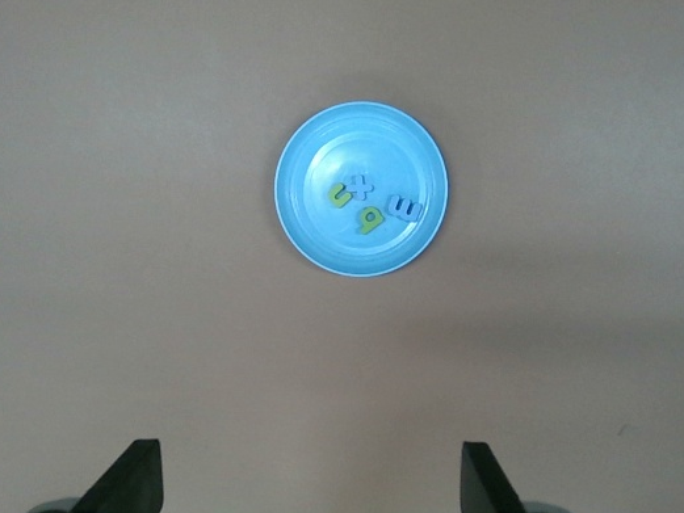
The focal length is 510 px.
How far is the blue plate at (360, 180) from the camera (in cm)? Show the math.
Actual span: about 19.9 cm
Edges: (361, 102), (361, 276)
Span in the image = 276 - 102 = 174 px
Distance from the camera = focal length * actual span / span in the image = 510 * 19.9 / 174 = 58.3 cm
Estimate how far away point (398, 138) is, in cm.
59.0
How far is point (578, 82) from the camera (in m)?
0.577
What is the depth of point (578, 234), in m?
0.610
